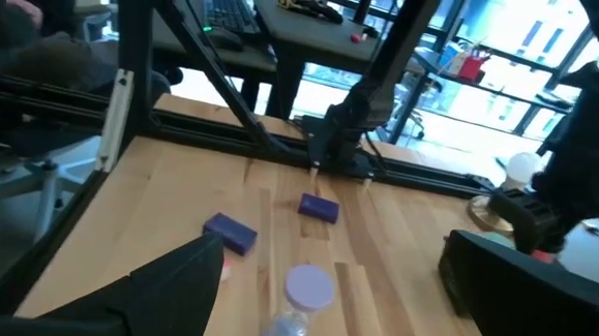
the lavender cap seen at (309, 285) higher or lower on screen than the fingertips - lower
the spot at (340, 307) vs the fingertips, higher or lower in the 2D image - lower
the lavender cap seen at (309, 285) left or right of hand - left
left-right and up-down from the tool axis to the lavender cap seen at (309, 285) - left: 1 centimetre, down: 13 centimetres
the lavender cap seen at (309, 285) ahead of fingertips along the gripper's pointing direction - 14 centimetres
